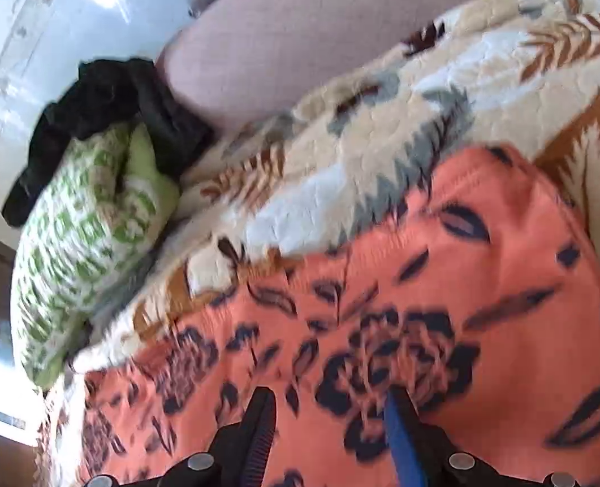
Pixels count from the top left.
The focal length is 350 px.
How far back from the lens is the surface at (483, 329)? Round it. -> 12 centimetres
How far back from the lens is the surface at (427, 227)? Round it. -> 17 centimetres
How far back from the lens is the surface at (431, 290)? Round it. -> 15 centimetres
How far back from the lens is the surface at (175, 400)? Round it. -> 22 centimetres
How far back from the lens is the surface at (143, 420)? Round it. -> 24 centimetres
